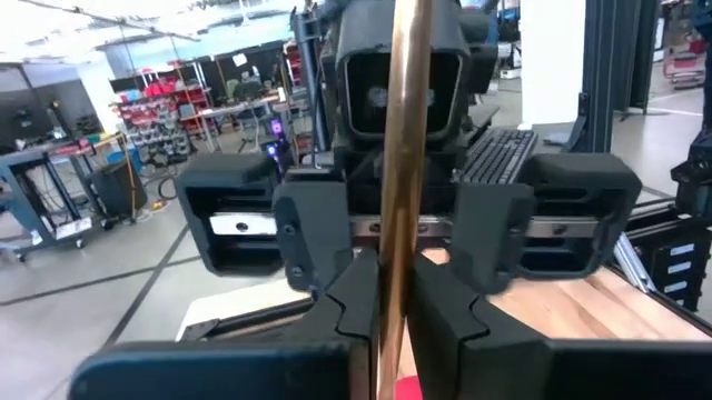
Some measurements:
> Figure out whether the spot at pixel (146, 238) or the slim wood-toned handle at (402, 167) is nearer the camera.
the slim wood-toned handle at (402, 167)
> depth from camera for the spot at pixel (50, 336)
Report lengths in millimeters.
about 2182 mm
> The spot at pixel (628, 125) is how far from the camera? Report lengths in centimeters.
about 360.6 cm
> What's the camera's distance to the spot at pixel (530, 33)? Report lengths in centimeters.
about 346.2 cm
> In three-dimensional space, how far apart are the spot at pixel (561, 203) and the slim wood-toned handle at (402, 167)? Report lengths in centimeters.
about 11.2 cm
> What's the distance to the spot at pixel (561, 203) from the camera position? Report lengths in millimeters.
about 159 mm
